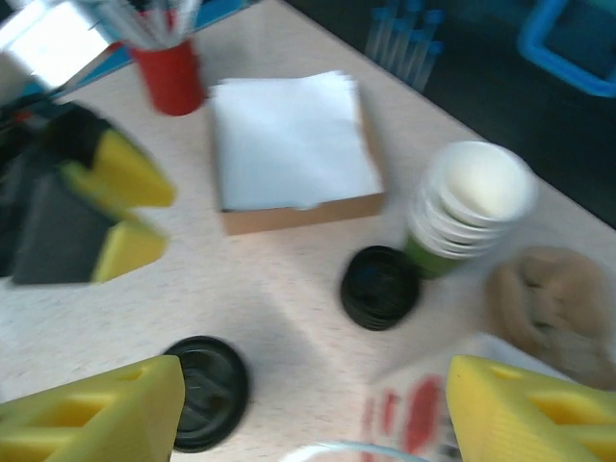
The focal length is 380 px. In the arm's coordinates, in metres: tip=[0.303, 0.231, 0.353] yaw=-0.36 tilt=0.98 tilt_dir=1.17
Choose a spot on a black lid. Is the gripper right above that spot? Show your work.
Black lid: at (381, 283)
Going straight down, the gripper lands at: (292, 432)
Gap right in the picture ≈ 0.097 m
Gap up in the picture ≈ 0.150 m
Picture right, in the arm's axes = (cos(yaw), sin(yaw)) = (cos(-0.36), sin(-0.36)) = (0.936, -0.352)
Picture up, in the arm's axes = (-sin(yaw), cos(yaw)) = (0.352, 0.936)
Move = gap right × picture right + gap up × picture up = 0.097 × (0.936, -0.352) + 0.150 × (0.352, 0.936) = (0.144, 0.106) m
New position = tip + move = (0.303, 0.231) + (0.144, 0.106) = (0.447, 0.337) m
Distance to move = √(0.144² + 0.106²) = 0.179 m
Lined up (within 0.02 m)? 0.179 ≥ 0.02, so no
